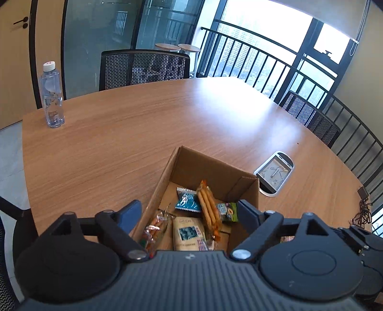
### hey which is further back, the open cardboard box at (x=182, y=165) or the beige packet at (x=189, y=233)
the open cardboard box

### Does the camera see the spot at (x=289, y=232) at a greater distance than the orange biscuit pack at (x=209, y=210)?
no

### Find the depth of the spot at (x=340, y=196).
52.4 cm

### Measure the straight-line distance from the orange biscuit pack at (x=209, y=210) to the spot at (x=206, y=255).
22.8 cm

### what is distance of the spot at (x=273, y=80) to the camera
164.8 cm

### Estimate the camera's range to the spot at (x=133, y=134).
44.9 cm

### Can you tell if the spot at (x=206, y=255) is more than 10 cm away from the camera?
no

